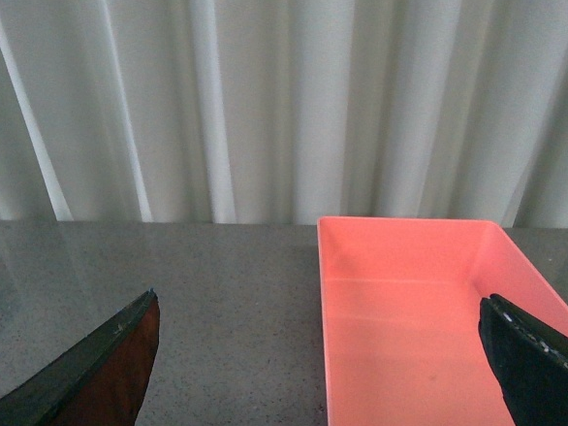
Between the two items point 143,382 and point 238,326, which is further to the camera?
point 238,326

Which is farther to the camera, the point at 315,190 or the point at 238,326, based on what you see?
the point at 315,190

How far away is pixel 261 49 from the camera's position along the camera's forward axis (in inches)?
23.20

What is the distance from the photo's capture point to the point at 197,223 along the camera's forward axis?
0.74 m

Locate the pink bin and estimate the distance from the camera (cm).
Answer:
(406,349), 46.0 cm

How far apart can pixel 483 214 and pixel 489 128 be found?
0.524ft

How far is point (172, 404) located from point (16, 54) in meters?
0.56

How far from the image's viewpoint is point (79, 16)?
584 millimetres

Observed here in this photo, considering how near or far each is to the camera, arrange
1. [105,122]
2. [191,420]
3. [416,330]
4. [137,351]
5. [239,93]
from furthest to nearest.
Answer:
[105,122], [239,93], [416,330], [191,420], [137,351]

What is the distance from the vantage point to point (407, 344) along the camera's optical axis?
46.6 centimetres

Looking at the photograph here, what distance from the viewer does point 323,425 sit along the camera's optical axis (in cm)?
37.9

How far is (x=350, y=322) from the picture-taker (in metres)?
0.50

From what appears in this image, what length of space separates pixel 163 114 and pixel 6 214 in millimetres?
394

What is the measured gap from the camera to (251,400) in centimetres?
40.5

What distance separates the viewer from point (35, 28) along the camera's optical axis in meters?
0.58

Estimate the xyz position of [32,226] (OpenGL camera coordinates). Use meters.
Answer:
(-0.480, -0.026, -0.726)

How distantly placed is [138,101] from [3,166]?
0.31 meters

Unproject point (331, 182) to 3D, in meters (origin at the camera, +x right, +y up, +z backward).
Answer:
(0.083, 0.053, -0.683)
